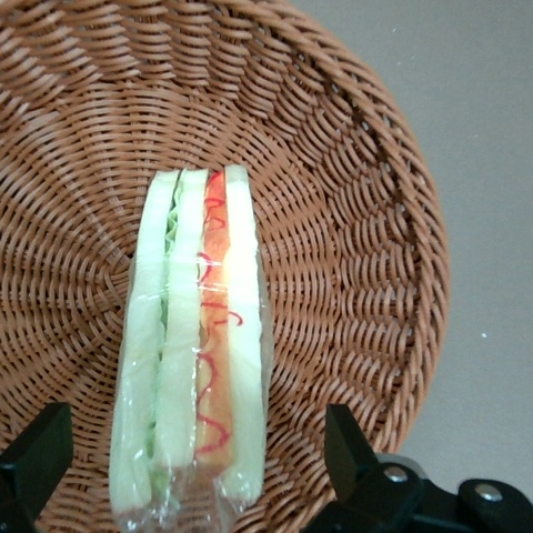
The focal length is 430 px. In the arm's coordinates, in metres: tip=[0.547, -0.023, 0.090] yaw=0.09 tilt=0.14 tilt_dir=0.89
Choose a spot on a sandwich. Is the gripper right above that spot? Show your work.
Sandwich: at (191, 344)
Where the gripper would land: (202, 410)
Offset right in the picture ≈ -0.004 m
Offset up in the picture ≈ 0.027 m
Picture right, in the arm's axes = (cos(yaw), sin(yaw)) = (cos(0.09), sin(0.09)) = (0.996, 0.090)
Picture up, in the arm's axes = (-sin(yaw), cos(yaw)) = (-0.090, 0.996)
Move = offset right × picture right + offset up × picture up = -0.004 × (0.996, 0.090) + 0.027 × (-0.090, 0.996) = (-0.006, 0.027) m
New position = tip + move = (0.547, -0.023) + (-0.006, 0.027) = (0.541, 0.004) m
Length of the move = √((-0.006)² + 0.027²) = 0.028 m
Lined up (within 0.02 m)? 0.028 ≥ 0.02, so no
